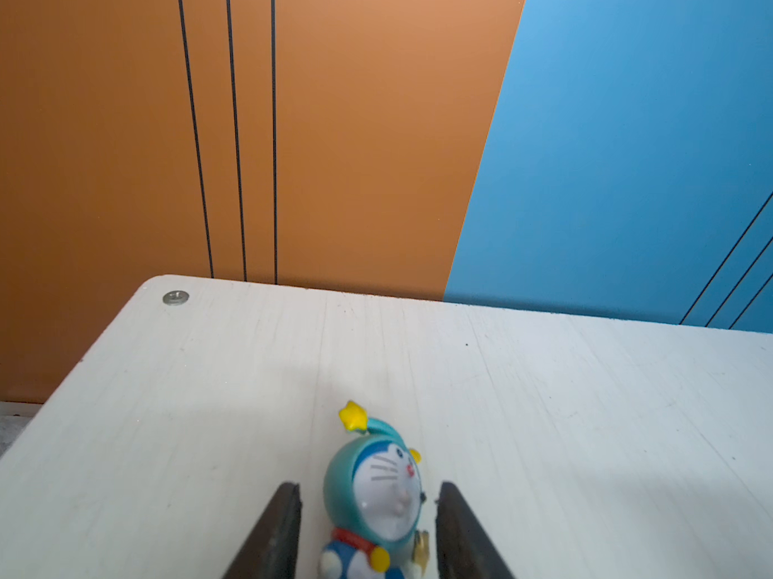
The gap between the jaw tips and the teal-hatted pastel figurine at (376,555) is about 1 centimetre.
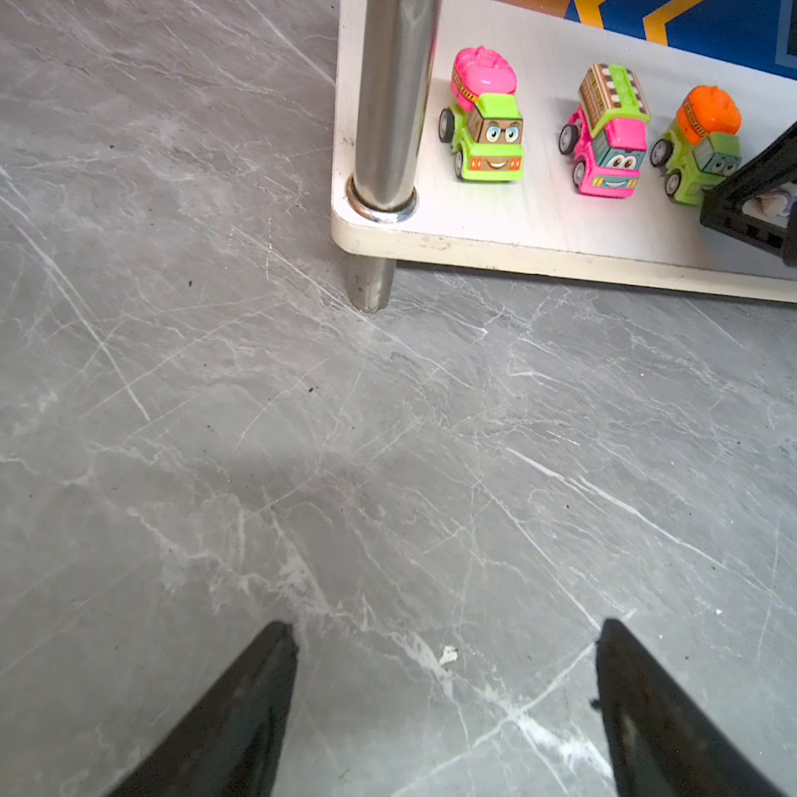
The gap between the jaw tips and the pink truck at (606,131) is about 21 centimetres.
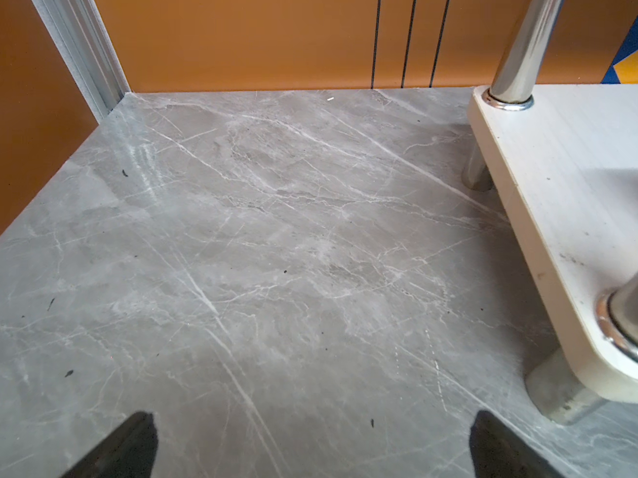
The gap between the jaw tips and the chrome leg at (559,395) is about 12 centimetres.
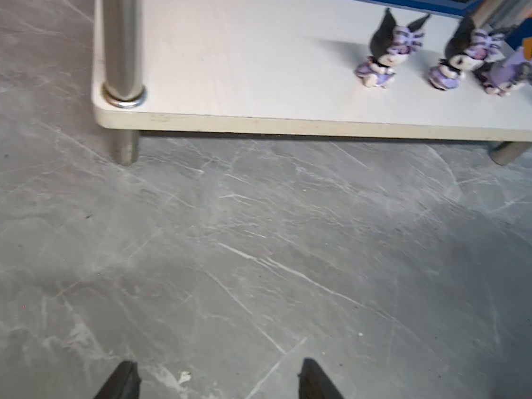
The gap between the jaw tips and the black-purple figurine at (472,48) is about 35 centimetres.
